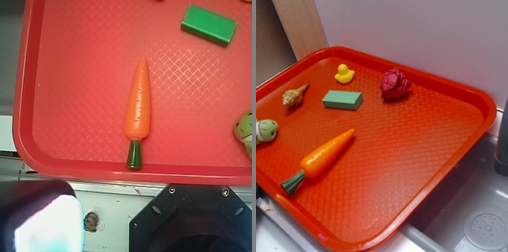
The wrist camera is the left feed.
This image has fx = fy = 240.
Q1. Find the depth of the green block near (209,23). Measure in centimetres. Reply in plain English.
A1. Looks like 28 cm.

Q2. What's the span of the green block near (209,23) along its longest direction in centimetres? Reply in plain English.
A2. Estimated 6 cm.

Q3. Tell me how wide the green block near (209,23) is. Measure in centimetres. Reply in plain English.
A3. Something like 3 cm.

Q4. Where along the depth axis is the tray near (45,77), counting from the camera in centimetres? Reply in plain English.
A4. 30 cm or so.

